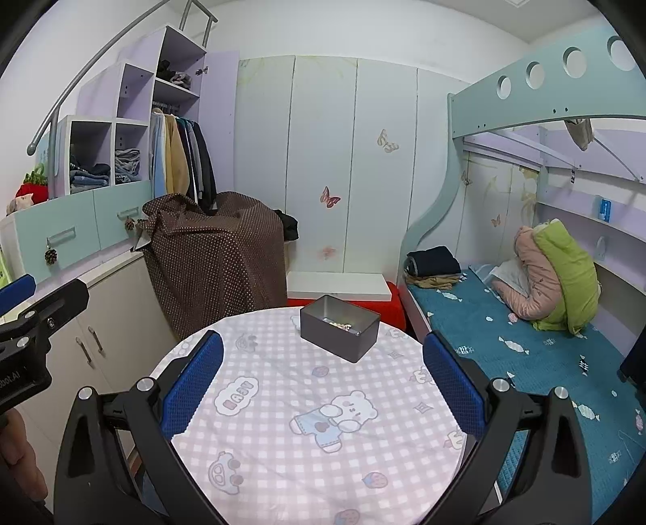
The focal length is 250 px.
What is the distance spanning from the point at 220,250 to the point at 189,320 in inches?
16.26

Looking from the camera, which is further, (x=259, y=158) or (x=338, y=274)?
(x=338, y=274)

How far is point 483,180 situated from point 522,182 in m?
0.402

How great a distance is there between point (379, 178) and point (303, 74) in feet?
2.762

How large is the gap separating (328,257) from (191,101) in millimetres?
1438

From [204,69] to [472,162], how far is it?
6.256 feet

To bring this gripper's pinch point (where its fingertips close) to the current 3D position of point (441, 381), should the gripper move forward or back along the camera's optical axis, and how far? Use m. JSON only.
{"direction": "back", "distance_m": 0.043}

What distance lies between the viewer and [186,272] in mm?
906

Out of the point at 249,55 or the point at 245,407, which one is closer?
the point at 245,407

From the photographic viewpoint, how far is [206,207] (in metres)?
1.340

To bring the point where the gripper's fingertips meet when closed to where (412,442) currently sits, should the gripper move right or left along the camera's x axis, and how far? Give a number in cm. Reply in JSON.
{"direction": "right", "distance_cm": 13.0}

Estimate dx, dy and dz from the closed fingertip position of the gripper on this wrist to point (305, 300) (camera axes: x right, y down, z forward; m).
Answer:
(-0.098, 0.179, 1.282)

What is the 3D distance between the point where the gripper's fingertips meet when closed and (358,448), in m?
0.271

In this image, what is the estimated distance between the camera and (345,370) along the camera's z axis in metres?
0.434

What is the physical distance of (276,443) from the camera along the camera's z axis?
0.280 meters

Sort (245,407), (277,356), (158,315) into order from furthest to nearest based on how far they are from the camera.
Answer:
(158,315)
(277,356)
(245,407)

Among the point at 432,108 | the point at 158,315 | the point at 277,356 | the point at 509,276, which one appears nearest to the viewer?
the point at 277,356

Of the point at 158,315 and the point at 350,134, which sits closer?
the point at 158,315

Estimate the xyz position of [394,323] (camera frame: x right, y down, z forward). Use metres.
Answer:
(0.425, 0.358, 1.406)

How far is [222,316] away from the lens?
2.990 feet

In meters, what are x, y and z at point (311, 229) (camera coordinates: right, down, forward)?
(-0.069, -0.218, 1.606)

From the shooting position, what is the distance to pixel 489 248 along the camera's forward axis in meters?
1.559

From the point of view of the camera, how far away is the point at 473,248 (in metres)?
1.572

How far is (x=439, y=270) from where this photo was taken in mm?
1359

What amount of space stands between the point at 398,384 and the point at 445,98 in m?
1.696

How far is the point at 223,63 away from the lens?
3.738 feet

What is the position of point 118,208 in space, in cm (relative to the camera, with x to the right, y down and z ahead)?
(-84.3, -22.3, 75.8)
